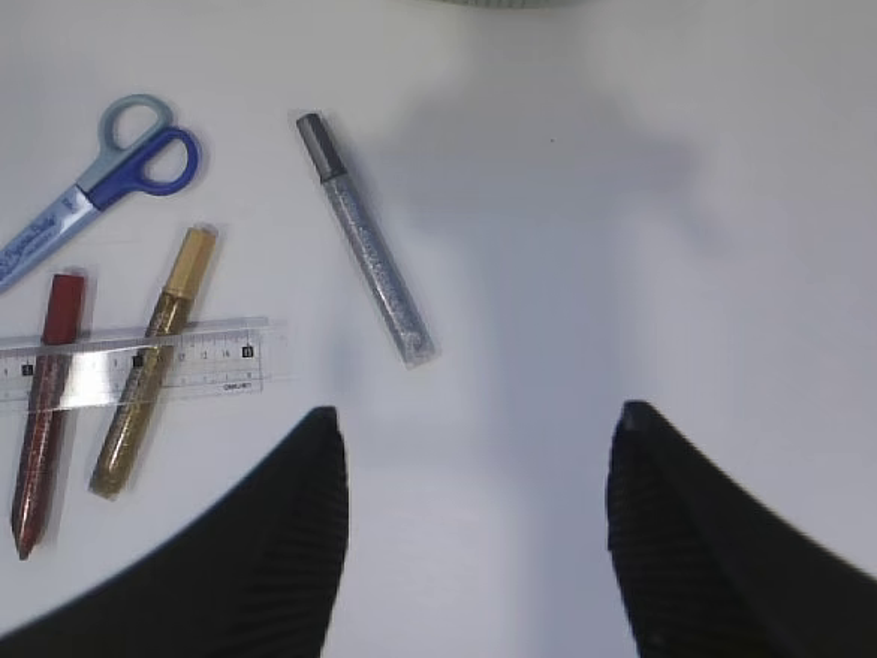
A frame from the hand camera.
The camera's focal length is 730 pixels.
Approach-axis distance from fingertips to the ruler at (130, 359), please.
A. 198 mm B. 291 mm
A

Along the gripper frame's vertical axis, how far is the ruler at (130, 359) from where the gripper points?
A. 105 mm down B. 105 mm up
A

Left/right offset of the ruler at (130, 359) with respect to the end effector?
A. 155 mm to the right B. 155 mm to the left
B

